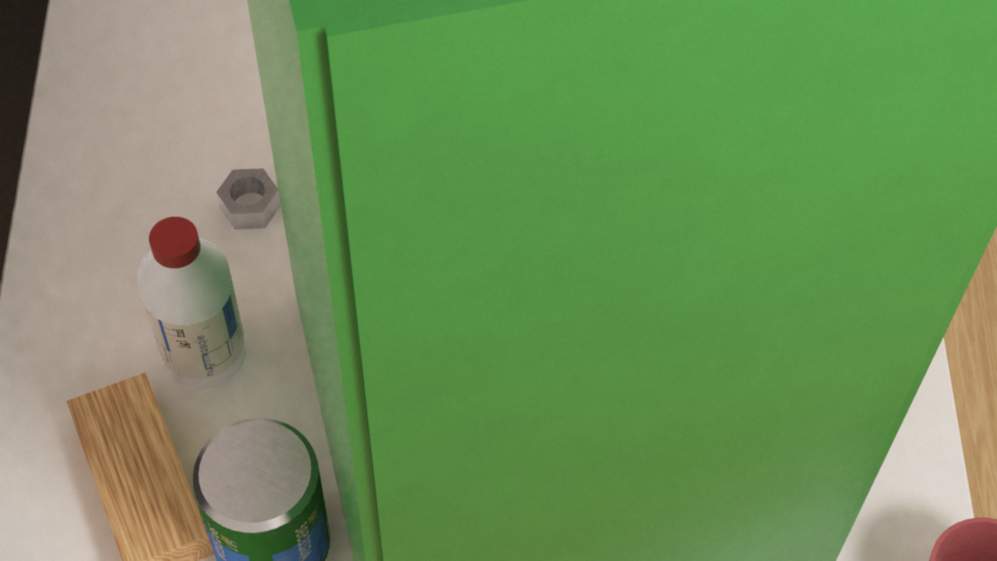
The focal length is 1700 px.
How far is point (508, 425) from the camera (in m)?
0.755
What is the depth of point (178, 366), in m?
1.132
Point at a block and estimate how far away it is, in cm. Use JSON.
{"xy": [139, 474], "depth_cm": 108.8}
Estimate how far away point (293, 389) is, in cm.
115.6
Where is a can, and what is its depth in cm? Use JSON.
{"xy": [262, 494], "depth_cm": 99.6}
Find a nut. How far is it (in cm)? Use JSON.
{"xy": [244, 185], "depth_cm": 123.1}
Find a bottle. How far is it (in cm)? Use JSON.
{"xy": [192, 305], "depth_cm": 106.8}
